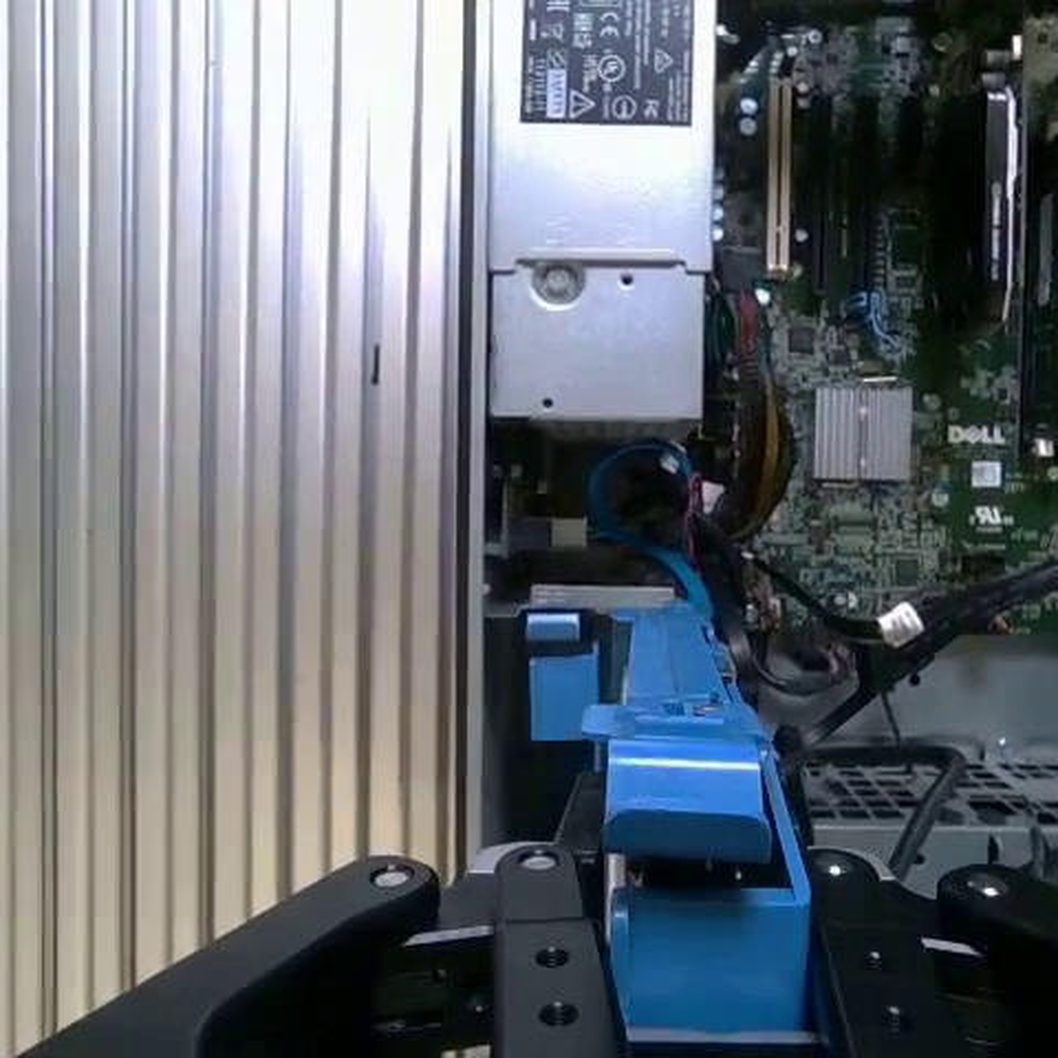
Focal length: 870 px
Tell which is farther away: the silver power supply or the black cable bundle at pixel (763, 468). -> The black cable bundle.
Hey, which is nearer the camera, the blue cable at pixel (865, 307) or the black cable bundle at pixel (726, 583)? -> The black cable bundle.
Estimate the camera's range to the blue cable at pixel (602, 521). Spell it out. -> Thirty-three centimetres.
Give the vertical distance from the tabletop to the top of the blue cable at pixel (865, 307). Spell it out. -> Three centimetres.
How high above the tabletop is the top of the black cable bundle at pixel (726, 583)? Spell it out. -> Eleven centimetres.
